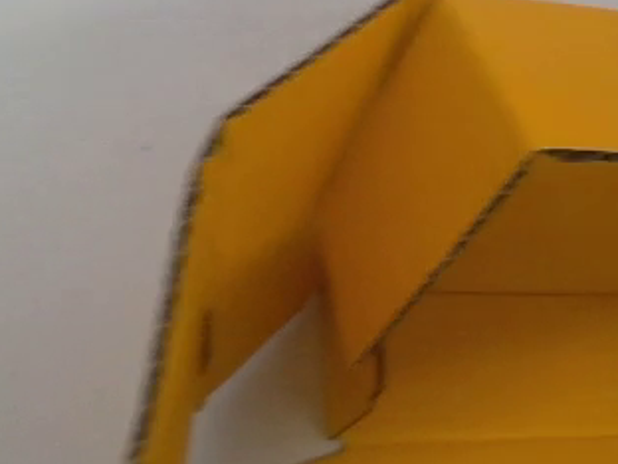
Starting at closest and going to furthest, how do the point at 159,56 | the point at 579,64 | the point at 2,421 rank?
the point at 579,64 → the point at 2,421 → the point at 159,56

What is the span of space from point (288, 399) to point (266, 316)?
0.87 inches

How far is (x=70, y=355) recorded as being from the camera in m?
0.185

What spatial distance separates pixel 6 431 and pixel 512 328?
0.416ft

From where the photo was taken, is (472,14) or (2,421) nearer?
(472,14)

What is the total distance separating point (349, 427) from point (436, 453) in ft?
0.076

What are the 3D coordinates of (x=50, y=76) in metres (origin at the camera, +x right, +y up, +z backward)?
(-0.067, 0.040, -0.213)

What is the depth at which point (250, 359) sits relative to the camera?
19.1 cm

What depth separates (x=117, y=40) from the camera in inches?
8.67

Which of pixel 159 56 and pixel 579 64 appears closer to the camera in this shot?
pixel 579 64

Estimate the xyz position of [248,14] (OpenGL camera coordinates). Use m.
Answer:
(-0.017, 0.062, -0.230)

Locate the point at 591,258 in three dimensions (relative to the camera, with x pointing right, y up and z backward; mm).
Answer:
(73, -7, -195)

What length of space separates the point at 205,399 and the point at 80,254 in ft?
0.160

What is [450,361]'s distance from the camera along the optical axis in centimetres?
19.8

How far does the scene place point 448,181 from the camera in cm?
12.9

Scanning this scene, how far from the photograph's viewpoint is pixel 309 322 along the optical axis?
0.647 feet

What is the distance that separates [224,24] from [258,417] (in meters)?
0.112

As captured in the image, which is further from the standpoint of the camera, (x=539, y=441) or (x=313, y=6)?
(x=313, y=6)

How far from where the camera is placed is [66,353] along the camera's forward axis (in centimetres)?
18.5

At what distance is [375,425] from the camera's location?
0.620 feet

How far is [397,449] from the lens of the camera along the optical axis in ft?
0.616

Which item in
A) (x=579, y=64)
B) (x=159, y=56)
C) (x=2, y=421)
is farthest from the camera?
(x=159, y=56)

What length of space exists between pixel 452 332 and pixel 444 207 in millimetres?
79
